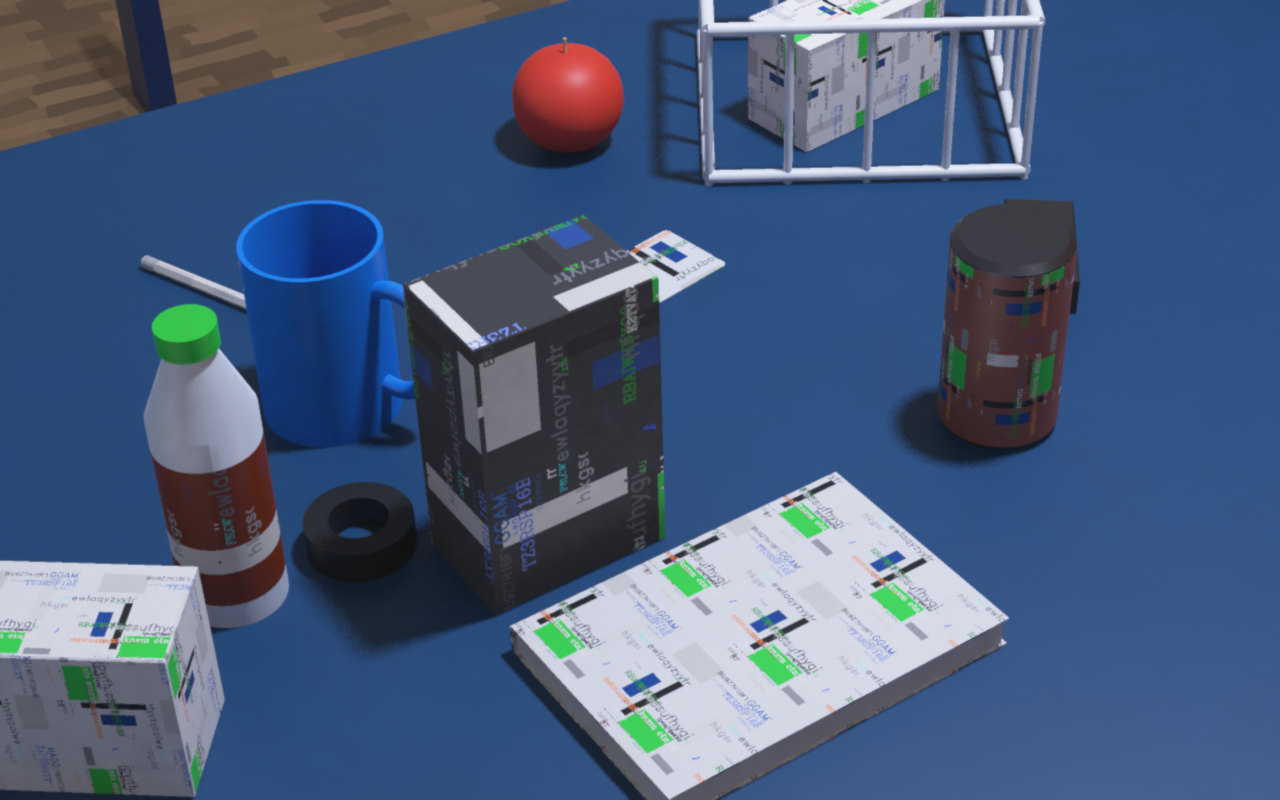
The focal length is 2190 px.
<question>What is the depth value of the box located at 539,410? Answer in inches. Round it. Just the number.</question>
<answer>41</answer>
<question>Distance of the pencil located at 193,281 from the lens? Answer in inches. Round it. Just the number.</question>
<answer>53</answer>
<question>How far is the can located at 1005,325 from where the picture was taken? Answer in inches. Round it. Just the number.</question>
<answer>45</answer>
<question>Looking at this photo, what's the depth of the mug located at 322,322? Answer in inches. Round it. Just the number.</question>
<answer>46</answer>
